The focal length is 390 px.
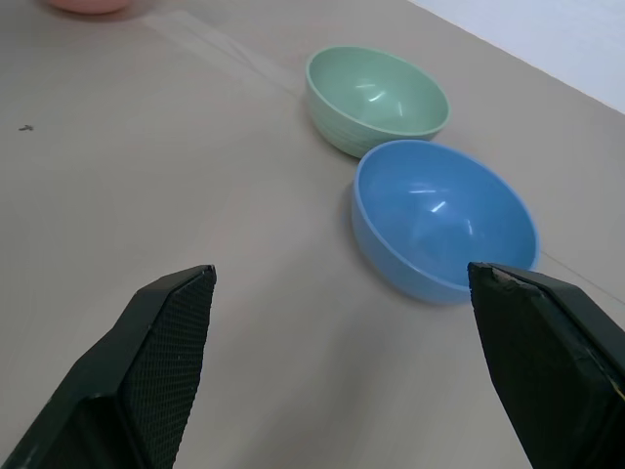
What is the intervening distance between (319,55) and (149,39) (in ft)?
0.602

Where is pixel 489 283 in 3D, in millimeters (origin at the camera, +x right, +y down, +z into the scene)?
(42, 12, 88)

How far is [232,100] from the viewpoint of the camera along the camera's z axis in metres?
0.357

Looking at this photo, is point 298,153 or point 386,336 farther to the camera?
point 298,153

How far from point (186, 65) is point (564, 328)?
393mm

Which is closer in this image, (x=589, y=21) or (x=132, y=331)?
(x=132, y=331)

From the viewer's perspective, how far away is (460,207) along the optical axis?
29.8 centimetres

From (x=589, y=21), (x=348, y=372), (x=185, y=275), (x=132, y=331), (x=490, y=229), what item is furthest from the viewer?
(x=589, y=21)

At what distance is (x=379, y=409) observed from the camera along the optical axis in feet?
0.687

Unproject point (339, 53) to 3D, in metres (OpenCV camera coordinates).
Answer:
(0.029, -0.164, 0.350)

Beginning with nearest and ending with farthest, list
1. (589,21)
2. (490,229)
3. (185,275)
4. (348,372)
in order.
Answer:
(185,275) < (348,372) < (490,229) < (589,21)

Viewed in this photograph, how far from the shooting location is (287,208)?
0.290 metres

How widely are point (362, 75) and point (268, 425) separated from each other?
1.033 ft

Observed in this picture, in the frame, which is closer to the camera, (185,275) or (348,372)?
(185,275)

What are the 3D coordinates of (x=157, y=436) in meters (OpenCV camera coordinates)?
(-0.026, 0.035, 0.065)

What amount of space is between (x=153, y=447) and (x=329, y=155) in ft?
0.980

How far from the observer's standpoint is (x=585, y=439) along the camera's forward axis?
0.196 feet

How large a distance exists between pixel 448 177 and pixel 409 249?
0.067 metres

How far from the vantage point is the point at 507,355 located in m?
0.080

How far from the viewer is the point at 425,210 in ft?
0.985

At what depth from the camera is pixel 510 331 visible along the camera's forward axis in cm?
7.9

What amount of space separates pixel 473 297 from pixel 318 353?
5.58 inches

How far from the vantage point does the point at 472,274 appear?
0.323 ft
